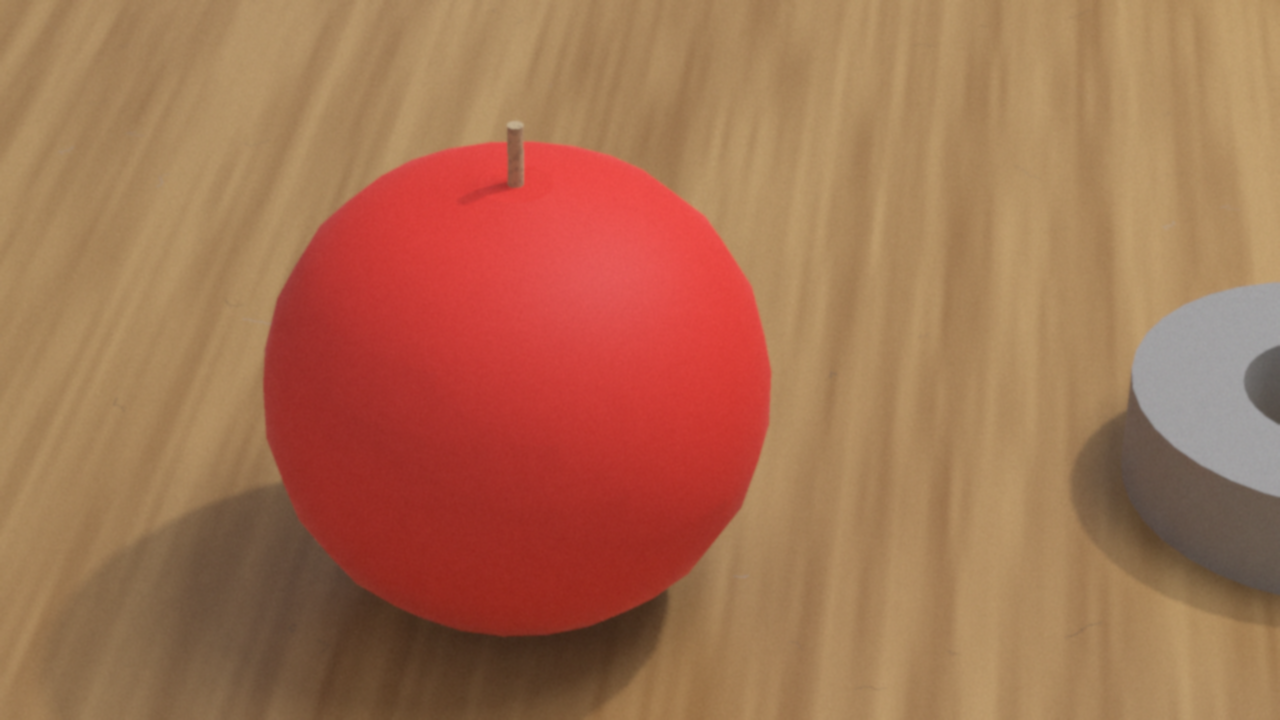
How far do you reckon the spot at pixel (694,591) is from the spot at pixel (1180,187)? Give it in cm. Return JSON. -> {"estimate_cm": 16.6}
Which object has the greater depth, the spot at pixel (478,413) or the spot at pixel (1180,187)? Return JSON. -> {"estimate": "spot at pixel (1180,187)"}
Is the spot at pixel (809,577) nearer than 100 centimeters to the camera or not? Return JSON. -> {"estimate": true}
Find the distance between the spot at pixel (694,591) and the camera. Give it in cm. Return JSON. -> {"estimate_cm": 53.2}
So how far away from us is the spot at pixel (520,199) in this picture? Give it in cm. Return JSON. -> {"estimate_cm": 49.2}
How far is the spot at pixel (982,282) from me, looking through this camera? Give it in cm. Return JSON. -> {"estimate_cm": 61.4}
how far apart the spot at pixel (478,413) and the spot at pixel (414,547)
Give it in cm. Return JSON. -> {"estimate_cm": 2.5}
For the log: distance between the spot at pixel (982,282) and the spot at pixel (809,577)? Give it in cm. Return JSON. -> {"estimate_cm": 10.0}
